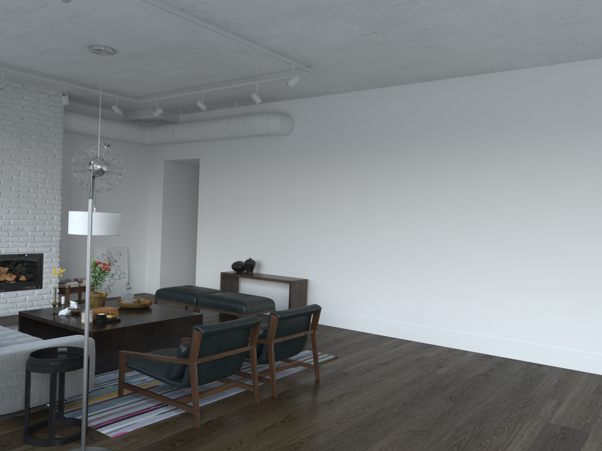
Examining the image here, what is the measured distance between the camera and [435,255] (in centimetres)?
634

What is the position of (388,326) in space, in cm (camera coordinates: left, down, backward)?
(-112, 130, -670)

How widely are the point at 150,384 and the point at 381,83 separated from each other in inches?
175

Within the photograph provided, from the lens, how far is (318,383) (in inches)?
184

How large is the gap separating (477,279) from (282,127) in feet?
11.2

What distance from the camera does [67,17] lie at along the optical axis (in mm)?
4747

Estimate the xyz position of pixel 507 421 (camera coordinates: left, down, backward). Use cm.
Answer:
(-156, 148, -393)

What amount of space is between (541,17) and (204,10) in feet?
9.33

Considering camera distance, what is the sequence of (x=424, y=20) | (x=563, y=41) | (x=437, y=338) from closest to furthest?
(x=424, y=20)
(x=563, y=41)
(x=437, y=338)

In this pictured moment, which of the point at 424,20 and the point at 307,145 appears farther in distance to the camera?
the point at 307,145

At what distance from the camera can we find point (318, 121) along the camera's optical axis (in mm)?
7402

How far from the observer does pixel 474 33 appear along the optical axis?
4.76 metres

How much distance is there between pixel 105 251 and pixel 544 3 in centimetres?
749

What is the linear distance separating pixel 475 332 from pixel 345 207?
7.59 ft

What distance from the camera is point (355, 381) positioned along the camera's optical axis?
4753 millimetres

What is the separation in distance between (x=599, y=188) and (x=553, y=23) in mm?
1834

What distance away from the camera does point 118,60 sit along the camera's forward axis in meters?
6.03

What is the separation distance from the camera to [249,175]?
321 inches

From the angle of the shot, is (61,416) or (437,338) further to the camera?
(437,338)

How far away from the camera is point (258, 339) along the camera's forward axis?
172 inches

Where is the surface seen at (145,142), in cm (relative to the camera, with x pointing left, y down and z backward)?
(271, -144, -907)

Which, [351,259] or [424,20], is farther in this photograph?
[351,259]

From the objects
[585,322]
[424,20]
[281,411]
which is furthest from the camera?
[585,322]
